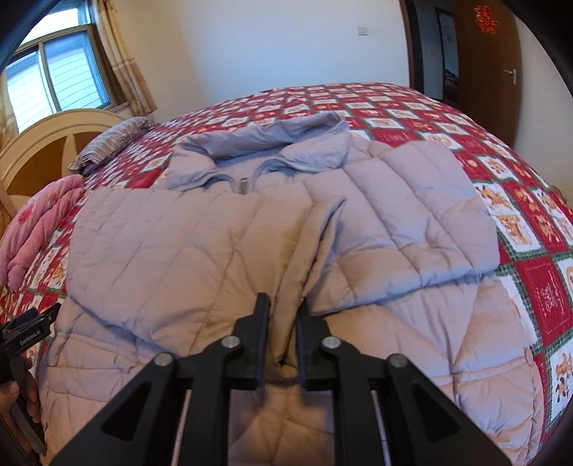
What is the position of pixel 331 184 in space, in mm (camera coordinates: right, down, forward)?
(50, -58, 202)

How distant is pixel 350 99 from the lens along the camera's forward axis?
599 mm

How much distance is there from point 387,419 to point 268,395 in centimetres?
6.3

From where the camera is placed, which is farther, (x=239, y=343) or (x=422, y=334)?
(x=422, y=334)

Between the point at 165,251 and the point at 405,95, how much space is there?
91.8 cm

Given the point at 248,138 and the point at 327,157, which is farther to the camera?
the point at 248,138

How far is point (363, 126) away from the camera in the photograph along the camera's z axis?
15.25 inches

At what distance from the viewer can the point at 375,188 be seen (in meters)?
0.181

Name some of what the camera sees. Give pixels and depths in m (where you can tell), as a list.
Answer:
- pale lilac quilted jacket (178,244): 0.165 m
- bear-patterned red bedspread (537,286)
- brown door (487,53)

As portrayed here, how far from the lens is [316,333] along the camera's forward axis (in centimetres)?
8.3

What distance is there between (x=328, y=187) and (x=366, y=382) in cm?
17.6

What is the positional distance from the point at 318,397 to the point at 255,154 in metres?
0.315

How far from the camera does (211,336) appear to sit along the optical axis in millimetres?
114

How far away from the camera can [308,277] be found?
0.381ft

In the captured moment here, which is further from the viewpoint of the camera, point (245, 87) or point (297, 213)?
point (245, 87)

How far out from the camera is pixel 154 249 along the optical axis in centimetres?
16.0

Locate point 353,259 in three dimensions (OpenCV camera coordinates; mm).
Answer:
(51, 10, 146)

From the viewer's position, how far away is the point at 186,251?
0.160 m
